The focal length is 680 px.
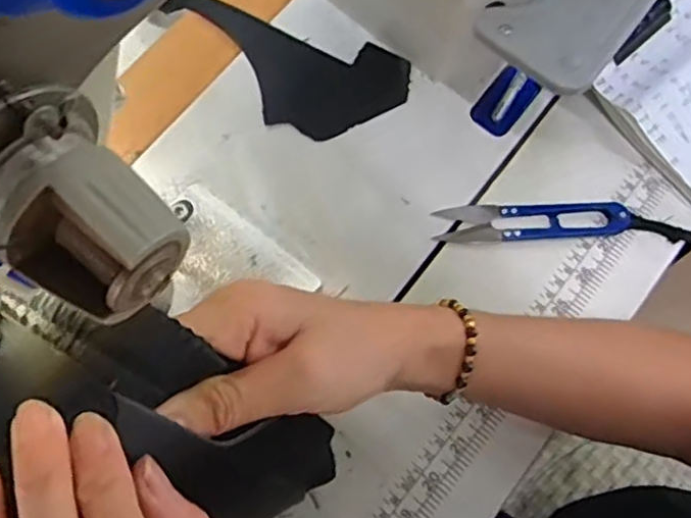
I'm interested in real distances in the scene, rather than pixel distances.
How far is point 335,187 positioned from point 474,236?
9.3cm

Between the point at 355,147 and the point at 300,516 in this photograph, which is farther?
the point at 355,147

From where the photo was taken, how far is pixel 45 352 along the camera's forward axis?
0.215m

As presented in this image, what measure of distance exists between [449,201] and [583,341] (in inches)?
5.44

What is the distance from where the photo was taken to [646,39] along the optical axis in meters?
0.444

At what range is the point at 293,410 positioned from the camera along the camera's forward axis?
0.241 metres

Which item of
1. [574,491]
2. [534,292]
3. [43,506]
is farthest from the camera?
[574,491]

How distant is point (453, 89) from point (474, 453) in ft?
0.776

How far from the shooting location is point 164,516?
0.206 m

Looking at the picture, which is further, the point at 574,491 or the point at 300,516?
the point at 574,491

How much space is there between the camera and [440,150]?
442 mm

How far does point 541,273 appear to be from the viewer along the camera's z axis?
41.1cm

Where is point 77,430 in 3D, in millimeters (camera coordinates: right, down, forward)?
(-77, 50, 202)

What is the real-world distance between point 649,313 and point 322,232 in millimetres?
1248

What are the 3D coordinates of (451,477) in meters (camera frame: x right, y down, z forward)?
(0.060, 0.123, 0.380)

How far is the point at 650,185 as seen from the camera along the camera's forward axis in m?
0.427

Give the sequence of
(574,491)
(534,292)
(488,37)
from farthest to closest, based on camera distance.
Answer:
(574,491) → (534,292) → (488,37)

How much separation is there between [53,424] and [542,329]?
0.726 ft

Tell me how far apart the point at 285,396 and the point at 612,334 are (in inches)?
7.55

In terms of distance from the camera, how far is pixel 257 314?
0.796 ft

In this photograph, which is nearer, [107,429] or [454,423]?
[107,429]

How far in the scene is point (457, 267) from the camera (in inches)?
16.54

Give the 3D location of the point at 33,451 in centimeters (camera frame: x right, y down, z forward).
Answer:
(-8.6, 5.3, 19.4)
